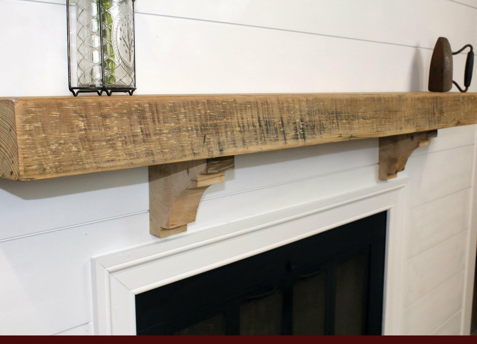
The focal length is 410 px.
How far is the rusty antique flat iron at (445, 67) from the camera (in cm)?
135.8
